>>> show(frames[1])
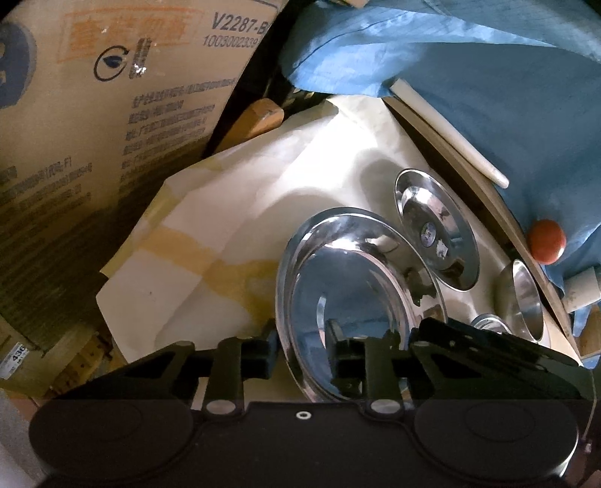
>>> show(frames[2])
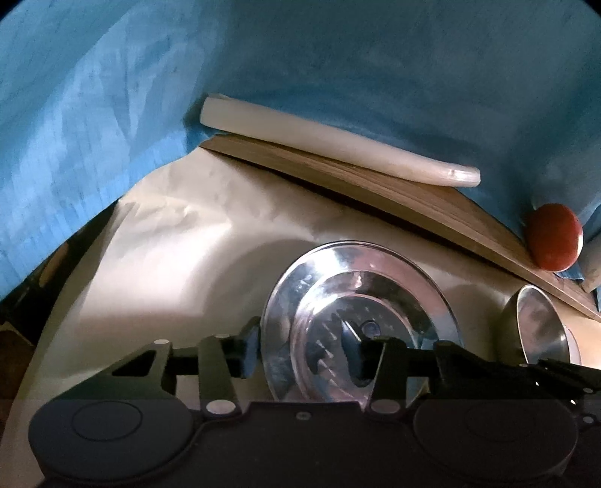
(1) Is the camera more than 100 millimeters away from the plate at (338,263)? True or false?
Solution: True
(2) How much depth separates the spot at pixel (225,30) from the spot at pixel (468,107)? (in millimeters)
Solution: 65 millimeters
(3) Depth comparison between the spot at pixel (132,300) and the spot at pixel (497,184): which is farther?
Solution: The spot at pixel (497,184)
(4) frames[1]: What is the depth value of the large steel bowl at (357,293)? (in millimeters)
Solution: 189 millimeters
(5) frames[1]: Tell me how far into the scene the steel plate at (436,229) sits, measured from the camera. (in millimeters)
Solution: 327 millimeters
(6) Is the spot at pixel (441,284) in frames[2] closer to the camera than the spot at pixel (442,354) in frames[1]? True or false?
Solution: False
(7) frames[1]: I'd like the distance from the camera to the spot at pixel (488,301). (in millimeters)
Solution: 323 millimeters
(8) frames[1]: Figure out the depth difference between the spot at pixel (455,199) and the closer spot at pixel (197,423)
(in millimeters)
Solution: 316 millimeters
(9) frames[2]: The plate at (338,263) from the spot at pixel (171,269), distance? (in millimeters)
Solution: 106 millimeters
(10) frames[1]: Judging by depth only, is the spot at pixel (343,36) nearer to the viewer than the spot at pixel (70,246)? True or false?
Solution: False
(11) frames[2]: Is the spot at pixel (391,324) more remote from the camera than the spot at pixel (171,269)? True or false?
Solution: True
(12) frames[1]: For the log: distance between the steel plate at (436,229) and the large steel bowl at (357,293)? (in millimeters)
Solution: 200 millimeters
